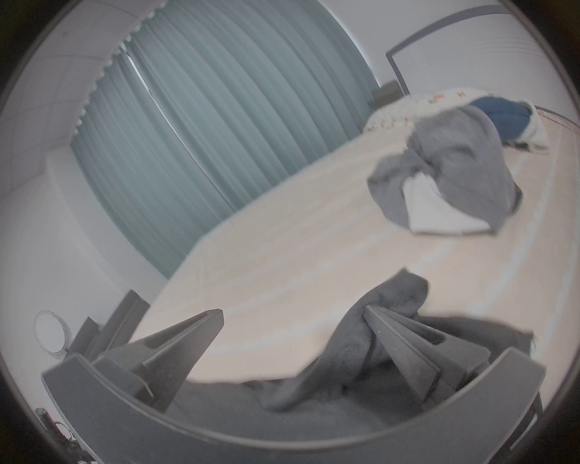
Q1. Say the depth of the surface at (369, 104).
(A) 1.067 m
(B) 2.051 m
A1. (A)

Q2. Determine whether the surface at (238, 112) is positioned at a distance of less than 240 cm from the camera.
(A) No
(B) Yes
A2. (B)

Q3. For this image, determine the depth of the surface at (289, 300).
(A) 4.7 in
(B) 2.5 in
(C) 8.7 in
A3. (C)

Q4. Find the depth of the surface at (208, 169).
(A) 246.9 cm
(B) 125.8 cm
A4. (B)

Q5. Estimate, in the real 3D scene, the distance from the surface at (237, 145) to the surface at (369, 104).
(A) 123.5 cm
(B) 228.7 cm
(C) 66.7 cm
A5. (A)

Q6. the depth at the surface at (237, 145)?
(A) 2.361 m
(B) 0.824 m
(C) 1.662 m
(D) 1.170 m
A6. (D)

